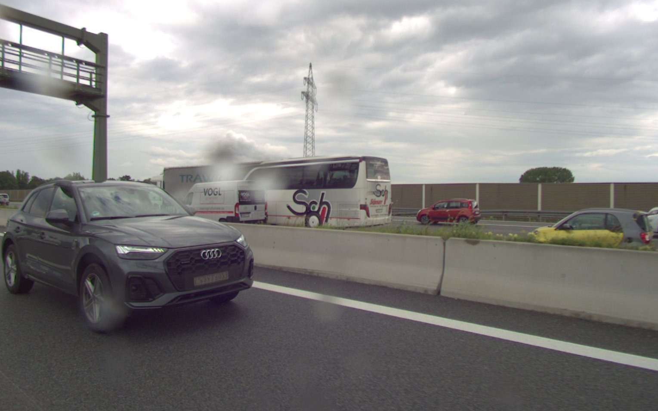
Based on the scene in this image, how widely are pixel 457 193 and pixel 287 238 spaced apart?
1405 inches

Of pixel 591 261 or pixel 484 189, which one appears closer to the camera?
pixel 591 261

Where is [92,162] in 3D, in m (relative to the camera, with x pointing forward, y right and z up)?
(17.94, -10.31, 1.83)

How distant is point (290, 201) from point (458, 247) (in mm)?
15851

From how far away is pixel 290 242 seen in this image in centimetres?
819

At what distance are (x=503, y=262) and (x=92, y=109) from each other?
17.8m

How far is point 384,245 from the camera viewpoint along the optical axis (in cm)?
699

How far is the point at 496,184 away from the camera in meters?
39.7

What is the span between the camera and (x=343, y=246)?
293 inches

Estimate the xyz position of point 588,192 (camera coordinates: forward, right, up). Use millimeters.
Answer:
(36360, 20830, 1067)

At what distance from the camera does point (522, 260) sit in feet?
19.0

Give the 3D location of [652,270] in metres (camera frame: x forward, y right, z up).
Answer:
(5.01, 3.52, -0.68)

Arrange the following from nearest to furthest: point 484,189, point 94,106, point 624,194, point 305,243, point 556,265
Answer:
point 556,265 < point 305,243 < point 94,106 < point 624,194 < point 484,189

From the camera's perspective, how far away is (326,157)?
20.5 m

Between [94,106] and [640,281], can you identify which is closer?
[640,281]

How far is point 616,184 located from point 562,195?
3.71 m

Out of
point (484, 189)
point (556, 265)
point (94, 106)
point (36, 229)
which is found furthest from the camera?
point (484, 189)

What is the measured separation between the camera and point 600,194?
35988 millimetres

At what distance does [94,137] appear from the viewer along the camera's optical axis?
17789mm

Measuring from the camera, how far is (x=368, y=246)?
714 cm

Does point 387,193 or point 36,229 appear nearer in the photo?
point 36,229

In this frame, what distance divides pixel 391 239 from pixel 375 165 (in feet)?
39.5

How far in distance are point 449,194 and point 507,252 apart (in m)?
37.1
